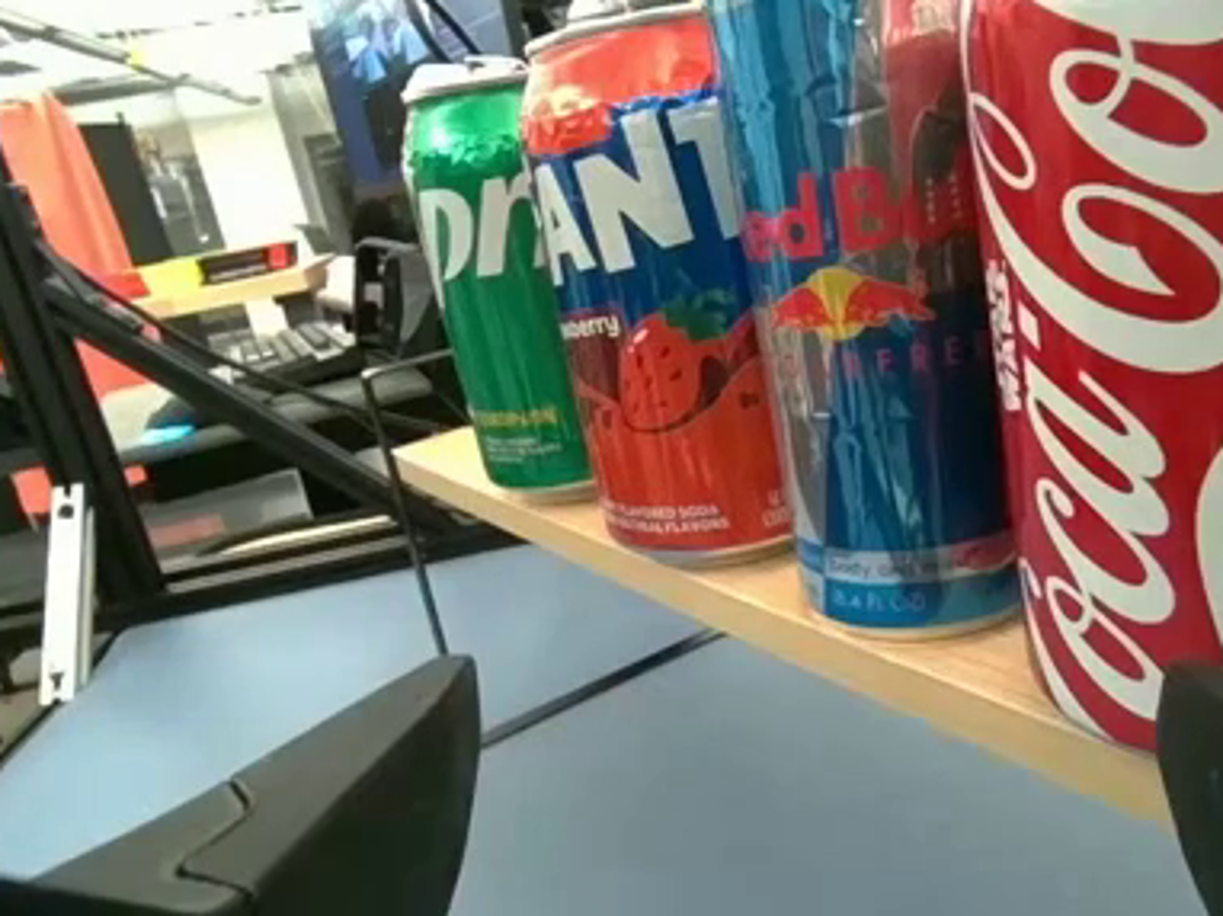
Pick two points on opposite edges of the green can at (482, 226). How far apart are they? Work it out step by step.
Physical span ≈ 14.1 cm
Edge pixels: (456, 66), (526, 490)
Apparent span = sqrt((526 - 456)^2 + (490 - 66)^2) = 430 px
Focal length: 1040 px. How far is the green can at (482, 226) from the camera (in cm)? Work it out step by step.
Distance from the camera = focal length * physical span / apparent span = 1040 * 14.1 / 430 = 34.1 cm
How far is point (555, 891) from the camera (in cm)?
42.0
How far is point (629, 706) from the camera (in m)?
0.549
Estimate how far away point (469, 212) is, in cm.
33.4
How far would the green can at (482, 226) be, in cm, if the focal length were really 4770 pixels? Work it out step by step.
Distance from the camera = focal length * physical span / apparent span = 4770 * 14.1 / 430 = 156.4 cm
